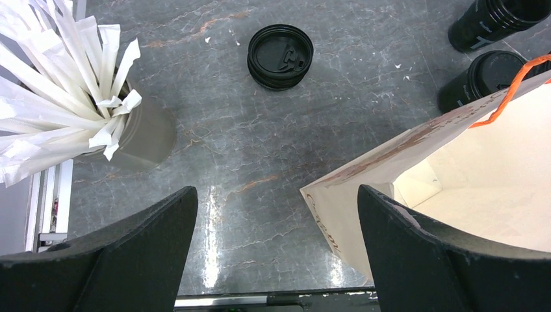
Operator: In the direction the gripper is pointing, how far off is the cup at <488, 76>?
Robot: 23.5 cm
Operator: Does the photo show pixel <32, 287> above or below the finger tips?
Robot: Below
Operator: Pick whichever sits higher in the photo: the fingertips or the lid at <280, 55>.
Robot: The lid at <280, 55>
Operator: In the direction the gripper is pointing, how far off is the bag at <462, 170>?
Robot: 14.9 cm
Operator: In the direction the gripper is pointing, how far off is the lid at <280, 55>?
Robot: 29.4 cm
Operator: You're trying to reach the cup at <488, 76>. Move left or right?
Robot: Right
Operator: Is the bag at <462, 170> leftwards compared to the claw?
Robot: No
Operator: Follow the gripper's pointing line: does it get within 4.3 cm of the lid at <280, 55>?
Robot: No
